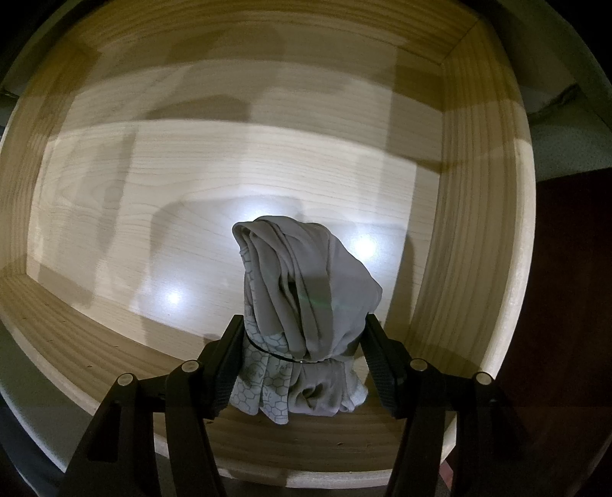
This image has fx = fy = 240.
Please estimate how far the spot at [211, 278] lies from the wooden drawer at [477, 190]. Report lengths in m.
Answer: 0.16
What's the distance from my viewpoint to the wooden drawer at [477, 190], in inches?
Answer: 4
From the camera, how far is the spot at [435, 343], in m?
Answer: 0.11
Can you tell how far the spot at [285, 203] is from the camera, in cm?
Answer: 13
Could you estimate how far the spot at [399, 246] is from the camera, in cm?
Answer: 13
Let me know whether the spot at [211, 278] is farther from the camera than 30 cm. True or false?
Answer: false
